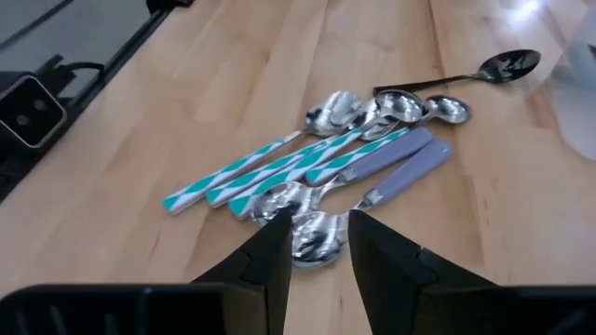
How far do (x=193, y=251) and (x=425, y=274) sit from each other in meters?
0.164

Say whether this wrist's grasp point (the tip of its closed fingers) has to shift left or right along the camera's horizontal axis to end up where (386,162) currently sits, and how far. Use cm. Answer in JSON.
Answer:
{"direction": "right", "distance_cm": 5.8}

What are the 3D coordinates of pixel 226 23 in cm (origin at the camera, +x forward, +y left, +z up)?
(37.2, 8.7, 18.0)

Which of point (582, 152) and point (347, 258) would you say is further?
point (582, 152)

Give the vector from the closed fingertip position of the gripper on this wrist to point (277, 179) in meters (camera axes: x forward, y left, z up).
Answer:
(0.108, 0.024, 0.011)

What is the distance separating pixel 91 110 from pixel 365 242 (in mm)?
289

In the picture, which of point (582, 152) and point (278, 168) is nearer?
point (278, 168)

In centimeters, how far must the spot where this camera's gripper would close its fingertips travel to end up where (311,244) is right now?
7.7

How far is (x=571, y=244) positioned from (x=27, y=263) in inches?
13.85

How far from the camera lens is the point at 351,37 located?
1.160 ft

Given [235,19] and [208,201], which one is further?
[235,19]

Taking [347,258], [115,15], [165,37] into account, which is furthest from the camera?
[115,15]

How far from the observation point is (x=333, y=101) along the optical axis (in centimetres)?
26.1

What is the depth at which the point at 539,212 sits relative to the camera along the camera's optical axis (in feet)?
0.699

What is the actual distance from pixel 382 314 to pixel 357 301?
0.106 metres

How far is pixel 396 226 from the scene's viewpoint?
0.206 metres

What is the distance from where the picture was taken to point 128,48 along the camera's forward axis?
1.107ft

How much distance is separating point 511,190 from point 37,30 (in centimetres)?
52.5

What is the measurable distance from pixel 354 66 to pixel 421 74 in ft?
0.227

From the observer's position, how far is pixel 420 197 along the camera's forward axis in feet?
0.722

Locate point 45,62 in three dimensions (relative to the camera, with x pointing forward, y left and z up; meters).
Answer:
(0.253, 0.213, 0.090)

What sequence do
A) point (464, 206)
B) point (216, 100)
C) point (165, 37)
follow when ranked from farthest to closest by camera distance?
1. point (165, 37)
2. point (216, 100)
3. point (464, 206)

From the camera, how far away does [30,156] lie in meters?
0.236

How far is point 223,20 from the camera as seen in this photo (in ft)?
1.237

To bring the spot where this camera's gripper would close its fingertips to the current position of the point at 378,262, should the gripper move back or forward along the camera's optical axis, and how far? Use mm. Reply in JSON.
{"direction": "back", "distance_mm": 30}

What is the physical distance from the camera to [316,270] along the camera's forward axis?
18.7 cm

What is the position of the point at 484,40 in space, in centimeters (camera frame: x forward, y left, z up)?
(35.2, -22.1, 15.2)
